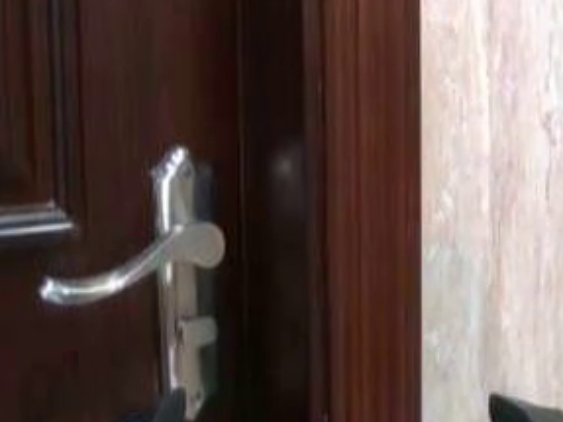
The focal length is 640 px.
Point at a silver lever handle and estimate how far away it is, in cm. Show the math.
Location: (195, 244)
Edge pixels: (42, 291), (223, 238)
Apparent size = √((223 - 42)² + (291 - 238)²) = 189 px
True size ≈ 11.5 cm
Depth = focal length · true size / apparent size = 640 · 11.5 / 189 = 38.9 cm
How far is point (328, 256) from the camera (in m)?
0.404
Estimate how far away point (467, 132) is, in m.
0.456
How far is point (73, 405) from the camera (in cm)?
42.9
